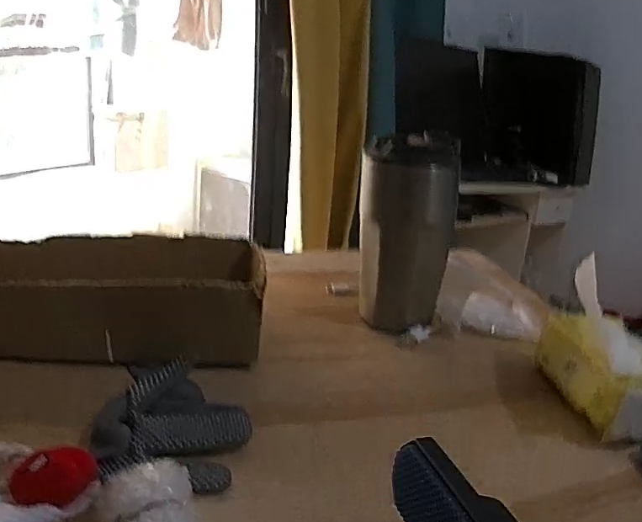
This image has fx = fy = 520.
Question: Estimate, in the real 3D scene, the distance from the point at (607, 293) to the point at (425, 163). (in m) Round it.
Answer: 1.90 m

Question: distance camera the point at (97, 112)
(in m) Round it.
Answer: 1.64 m

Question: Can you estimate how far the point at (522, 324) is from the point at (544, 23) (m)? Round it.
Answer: 1.85 m

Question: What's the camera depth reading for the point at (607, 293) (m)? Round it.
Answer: 1.93 m

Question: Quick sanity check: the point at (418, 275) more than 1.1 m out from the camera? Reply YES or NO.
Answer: NO

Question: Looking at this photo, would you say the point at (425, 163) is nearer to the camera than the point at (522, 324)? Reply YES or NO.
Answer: YES

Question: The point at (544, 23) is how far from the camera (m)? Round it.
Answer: 1.83 m

